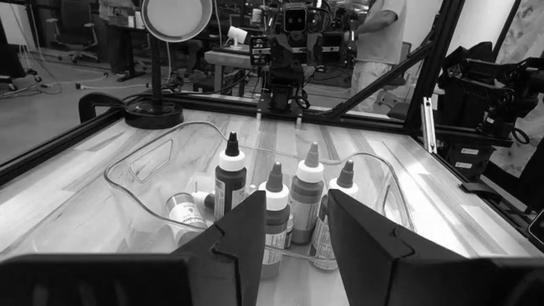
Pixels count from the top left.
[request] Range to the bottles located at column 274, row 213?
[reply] 24.6 cm
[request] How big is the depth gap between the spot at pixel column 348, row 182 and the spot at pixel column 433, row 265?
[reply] 21.4 cm
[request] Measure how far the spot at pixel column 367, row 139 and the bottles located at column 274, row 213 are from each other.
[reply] 52.4 cm
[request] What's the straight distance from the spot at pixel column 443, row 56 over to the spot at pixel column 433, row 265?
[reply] 80.2 cm
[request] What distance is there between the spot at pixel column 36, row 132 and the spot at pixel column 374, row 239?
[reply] 303.6 cm
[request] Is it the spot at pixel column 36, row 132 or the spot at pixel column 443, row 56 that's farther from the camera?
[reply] the spot at pixel column 36, row 132
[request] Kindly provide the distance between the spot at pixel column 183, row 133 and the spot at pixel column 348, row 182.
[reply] 43.8 cm
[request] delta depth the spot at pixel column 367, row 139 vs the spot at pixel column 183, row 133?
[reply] 10.5 cm
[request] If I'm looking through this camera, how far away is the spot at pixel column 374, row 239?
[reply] 6.7 cm
